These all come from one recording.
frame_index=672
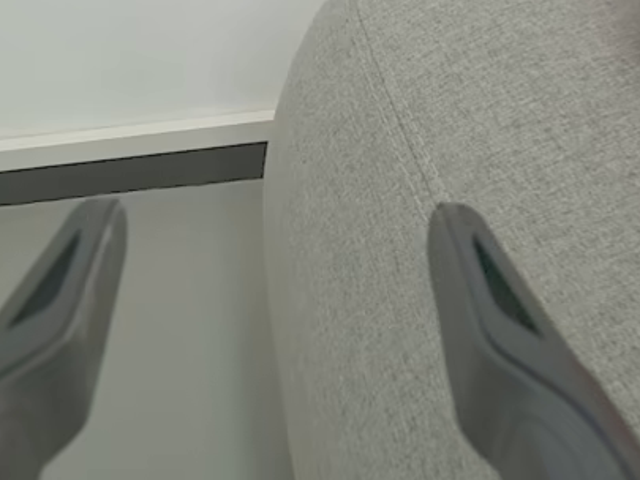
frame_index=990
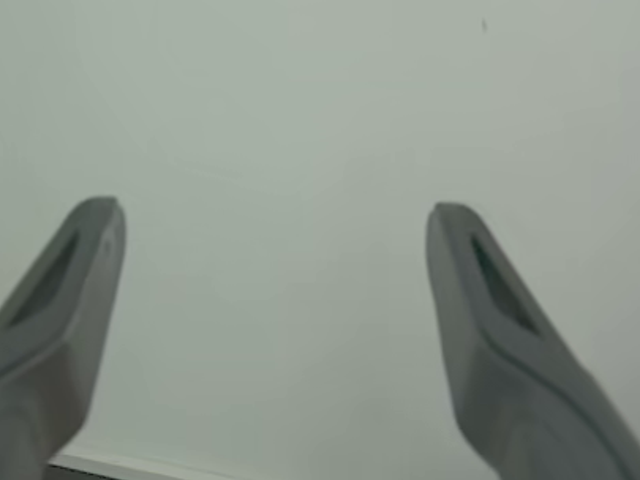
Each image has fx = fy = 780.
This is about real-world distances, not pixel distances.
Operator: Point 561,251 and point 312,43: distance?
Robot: A string stretched from point 561,251 to point 312,43 would measure 0.268 metres.
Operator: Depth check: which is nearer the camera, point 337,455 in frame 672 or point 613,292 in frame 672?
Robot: Comparing point 337,455 in frame 672 and point 613,292 in frame 672, the smaller distance from the camera belongs to point 613,292 in frame 672.
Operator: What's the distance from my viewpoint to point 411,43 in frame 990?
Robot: From the lens, point 411,43 in frame 990 is about 0.594 metres away.
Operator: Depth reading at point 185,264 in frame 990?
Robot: As far as I can tell, point 185,264 in frame 990 is 0.742 metres from the camera.
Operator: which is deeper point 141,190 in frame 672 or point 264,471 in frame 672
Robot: Between point 264,471 in frame 672 and point 141,190 in frame 672, the one that lies farther from the camera is point 141,190 in frame 672.
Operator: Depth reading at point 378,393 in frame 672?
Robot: Looking through the camera, point 378,393 in frame 672 is about 0.213 metres away.
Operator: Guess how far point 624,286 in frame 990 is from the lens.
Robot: As far as I can tell, point 624,286 in frame 990 is 0.654 metres from the camera.
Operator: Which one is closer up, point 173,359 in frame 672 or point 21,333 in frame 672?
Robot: Between point 173,359 in frame 672 and point 21,333 in frame 672, the lens is nearest to point 21,333 in frame 672.
